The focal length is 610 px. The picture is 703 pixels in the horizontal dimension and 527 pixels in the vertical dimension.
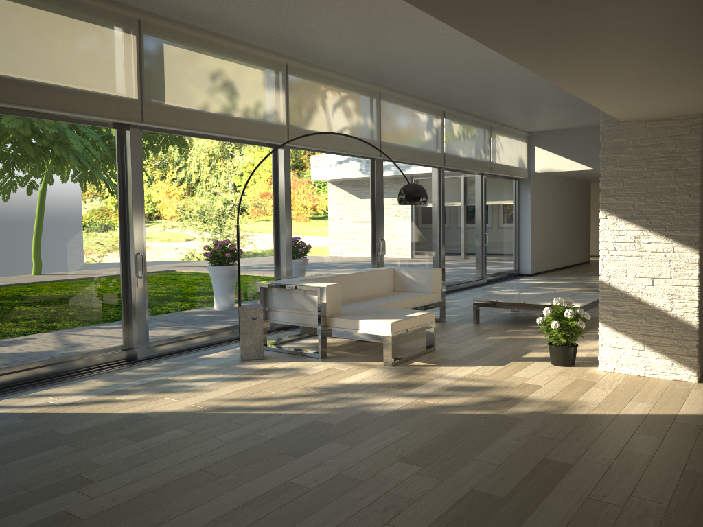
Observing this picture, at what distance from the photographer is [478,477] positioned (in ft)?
9.45

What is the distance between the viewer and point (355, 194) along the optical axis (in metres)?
7.95

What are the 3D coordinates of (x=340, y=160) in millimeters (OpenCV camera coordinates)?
(-134, -1195, 7672)

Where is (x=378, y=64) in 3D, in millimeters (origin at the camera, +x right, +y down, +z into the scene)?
(316, -2233, 7095)

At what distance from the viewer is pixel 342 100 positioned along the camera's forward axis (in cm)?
757

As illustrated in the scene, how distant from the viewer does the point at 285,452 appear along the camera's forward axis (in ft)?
10.6

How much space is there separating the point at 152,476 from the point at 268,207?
163 inches

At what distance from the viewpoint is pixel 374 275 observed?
704 cm

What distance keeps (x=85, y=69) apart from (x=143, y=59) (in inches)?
22.7

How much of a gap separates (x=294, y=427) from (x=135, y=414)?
1.09m

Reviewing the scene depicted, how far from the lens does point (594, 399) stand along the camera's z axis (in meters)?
4.09

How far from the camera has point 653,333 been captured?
4.61m

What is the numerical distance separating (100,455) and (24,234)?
2.26m

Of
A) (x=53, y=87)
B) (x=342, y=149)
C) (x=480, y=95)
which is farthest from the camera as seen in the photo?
(x=480, y=95)

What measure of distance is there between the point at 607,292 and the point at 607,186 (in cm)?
83

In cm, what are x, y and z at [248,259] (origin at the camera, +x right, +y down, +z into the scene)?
(-110, 4, 653)

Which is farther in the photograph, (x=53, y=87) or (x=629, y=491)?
(x=53, y=87)

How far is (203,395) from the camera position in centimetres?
432

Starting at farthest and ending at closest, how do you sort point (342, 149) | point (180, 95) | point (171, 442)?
1. point (342, 149)
2. point (180, 95)
3. point (171, 442)

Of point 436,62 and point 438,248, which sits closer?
point 436,62

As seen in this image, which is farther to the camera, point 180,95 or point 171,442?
point 180,95

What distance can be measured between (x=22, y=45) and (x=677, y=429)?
16.5ft

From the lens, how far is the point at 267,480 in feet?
9.44
